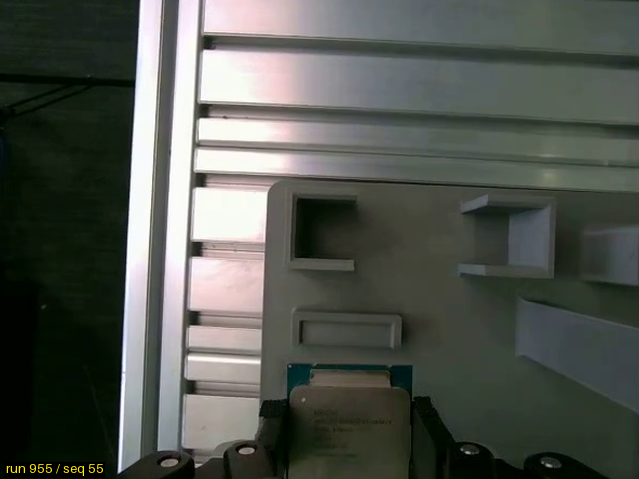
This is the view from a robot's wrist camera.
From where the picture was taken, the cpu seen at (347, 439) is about 15 centimeters away.
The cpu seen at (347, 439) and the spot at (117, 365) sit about 112 centimeters from each other.
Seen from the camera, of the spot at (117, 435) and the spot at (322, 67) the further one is the spot at (117, 435).
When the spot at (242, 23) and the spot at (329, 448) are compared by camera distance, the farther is the spot at (242, 23).
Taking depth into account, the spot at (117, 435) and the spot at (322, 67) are 116 centimeters apart.
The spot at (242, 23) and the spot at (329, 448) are 23 centimeters apart.
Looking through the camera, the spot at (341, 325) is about 23 centimeters away.
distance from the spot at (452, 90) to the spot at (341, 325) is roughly 15 centimeters
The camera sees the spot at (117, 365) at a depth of 109 centimeters.
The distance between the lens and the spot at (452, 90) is 25 centimeters.
